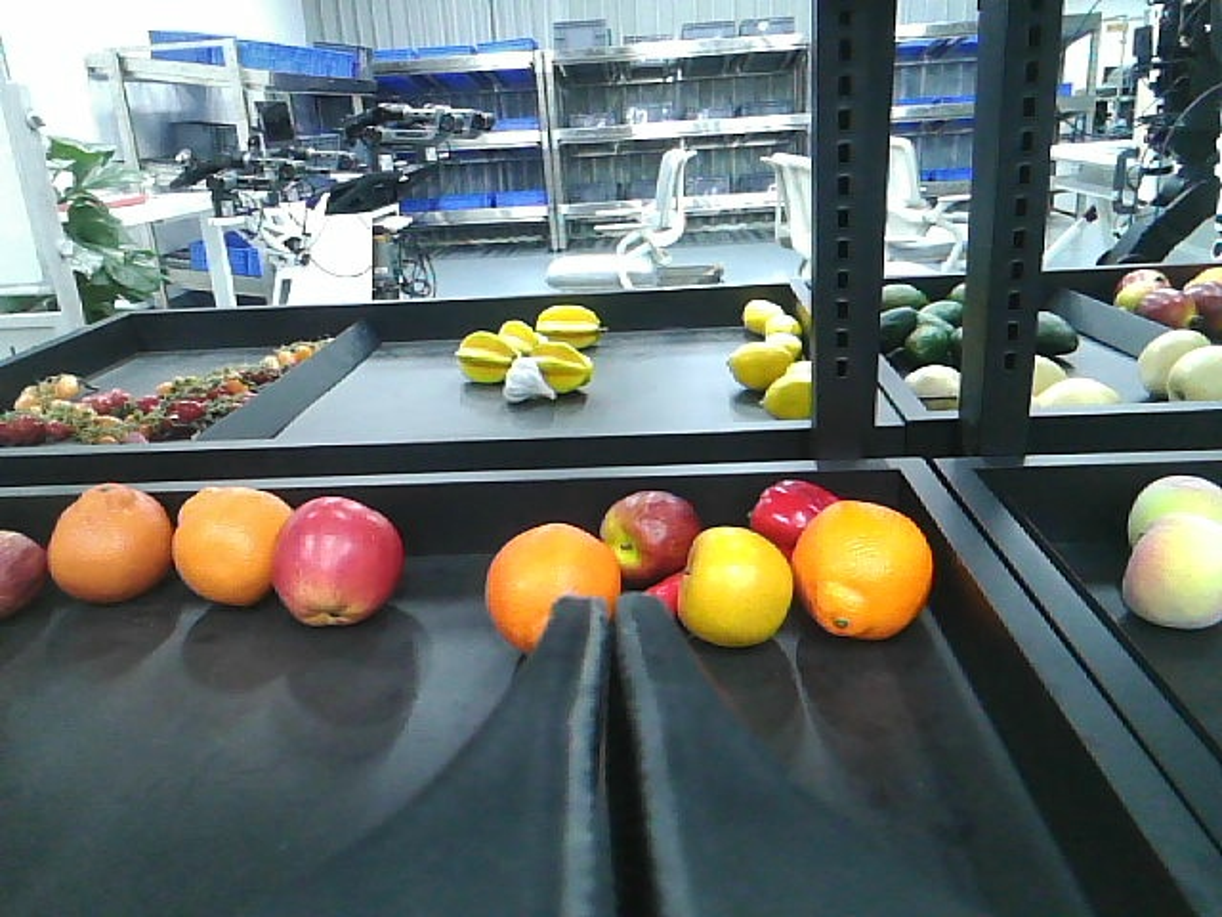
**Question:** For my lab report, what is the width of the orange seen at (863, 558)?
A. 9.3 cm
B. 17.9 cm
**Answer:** A. 9.3 cm

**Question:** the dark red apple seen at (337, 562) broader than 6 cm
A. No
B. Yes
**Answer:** B. Yes

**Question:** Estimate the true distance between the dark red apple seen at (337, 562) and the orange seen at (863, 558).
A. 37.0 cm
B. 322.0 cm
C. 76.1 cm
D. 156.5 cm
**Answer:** A. 37.0 cm

